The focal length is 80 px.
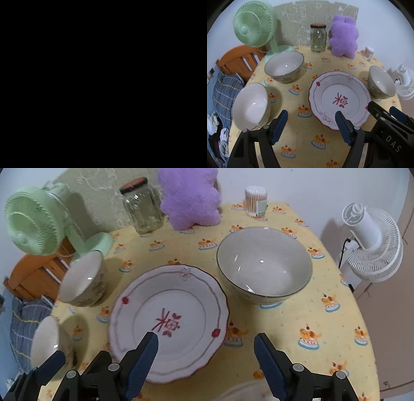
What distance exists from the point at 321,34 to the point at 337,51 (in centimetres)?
10.2

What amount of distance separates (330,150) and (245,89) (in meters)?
0.272

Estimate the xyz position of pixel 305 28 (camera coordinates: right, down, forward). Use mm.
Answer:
(-30, -329, 328)

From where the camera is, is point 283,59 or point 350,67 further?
point 350,67

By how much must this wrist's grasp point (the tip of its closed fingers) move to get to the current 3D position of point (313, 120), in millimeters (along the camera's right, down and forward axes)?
(7, 41, 59)

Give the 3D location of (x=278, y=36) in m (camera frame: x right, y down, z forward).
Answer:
(-0.199, -0.321, 0.366)

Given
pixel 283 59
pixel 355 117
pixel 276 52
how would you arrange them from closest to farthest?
pixel 355 117 → pixel 283 59 → pixel 276 52

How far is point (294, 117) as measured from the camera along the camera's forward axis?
195mm

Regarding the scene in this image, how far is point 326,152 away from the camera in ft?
0.468

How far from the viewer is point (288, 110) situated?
0.675ft

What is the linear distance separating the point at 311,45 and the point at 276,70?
0.214m

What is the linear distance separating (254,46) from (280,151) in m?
0.382

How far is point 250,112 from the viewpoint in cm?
17.7

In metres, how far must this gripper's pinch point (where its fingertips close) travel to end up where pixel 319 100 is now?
0.077

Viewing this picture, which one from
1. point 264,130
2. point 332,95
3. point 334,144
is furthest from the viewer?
point 332,95

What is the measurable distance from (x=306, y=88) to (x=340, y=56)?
0.240 metres

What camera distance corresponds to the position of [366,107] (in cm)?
17.1

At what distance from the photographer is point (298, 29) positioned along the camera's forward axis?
33.7 centimetres

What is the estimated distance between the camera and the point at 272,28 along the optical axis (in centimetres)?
17.6

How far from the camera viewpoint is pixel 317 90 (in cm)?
21.0

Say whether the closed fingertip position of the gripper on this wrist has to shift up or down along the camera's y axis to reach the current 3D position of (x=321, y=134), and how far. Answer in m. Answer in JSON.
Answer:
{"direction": "down", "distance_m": 0.072}

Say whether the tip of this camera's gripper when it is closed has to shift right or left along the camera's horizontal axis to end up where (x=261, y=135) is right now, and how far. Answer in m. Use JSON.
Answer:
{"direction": "left", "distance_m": 0.047}

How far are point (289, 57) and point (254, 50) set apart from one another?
1.261ft

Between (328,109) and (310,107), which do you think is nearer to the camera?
(310,107)

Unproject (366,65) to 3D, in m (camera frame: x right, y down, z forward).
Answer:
(0.266, -0.118, 0.307)

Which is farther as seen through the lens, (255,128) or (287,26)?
(287,26)

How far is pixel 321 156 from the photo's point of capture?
137 mm
